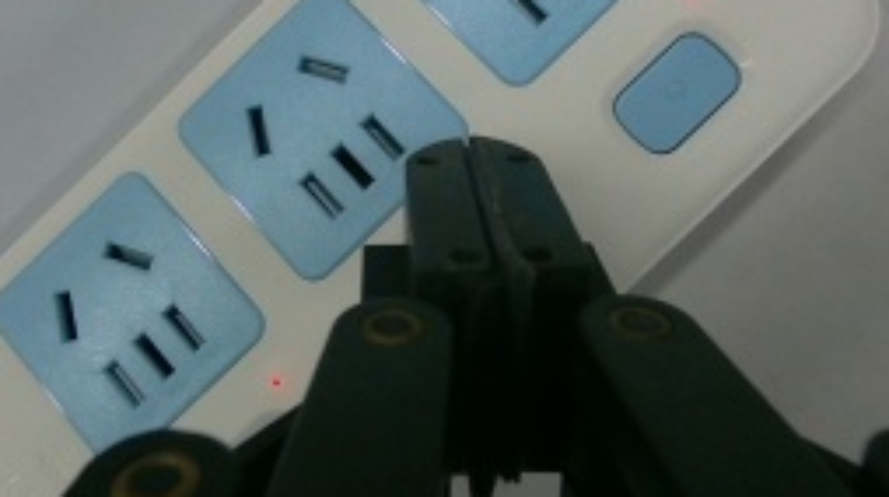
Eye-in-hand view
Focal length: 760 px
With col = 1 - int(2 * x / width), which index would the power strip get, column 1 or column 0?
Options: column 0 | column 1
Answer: column 0
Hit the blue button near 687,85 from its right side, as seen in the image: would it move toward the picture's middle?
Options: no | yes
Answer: yes
